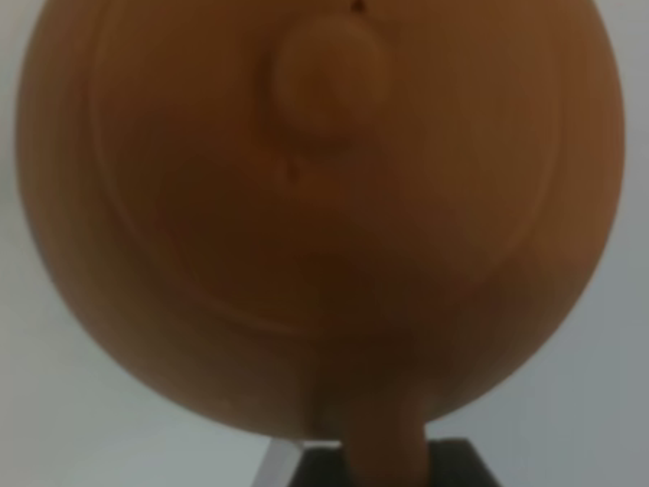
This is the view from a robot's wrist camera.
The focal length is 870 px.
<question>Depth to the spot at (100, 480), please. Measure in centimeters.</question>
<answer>around 30.7 centimeters</answer>
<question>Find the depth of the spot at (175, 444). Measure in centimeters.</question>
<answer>around 33.3 centimeters</answer>
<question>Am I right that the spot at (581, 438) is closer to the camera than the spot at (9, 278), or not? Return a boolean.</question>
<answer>false</answer>
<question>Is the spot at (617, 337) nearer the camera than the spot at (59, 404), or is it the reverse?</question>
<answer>the spot at (59, 404)</answer>
